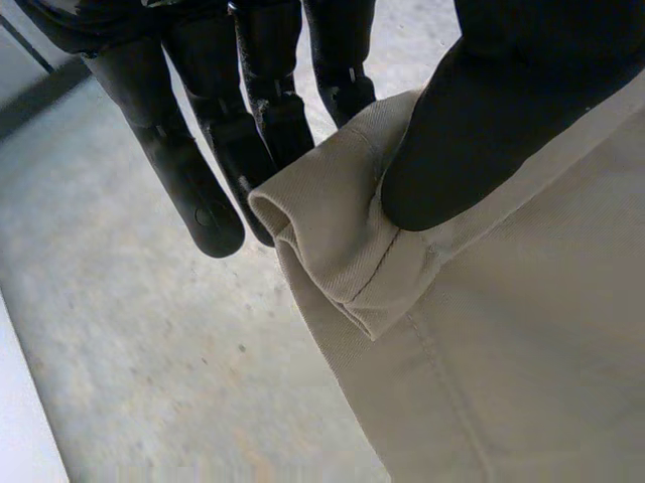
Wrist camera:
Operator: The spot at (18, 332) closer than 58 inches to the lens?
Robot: Yep.
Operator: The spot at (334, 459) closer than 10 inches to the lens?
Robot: Nope.
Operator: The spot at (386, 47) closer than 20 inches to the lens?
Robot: Nope.
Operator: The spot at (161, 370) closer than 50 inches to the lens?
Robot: Yep.
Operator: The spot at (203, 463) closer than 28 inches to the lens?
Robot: Yep.
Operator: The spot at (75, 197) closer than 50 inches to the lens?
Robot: Yep.
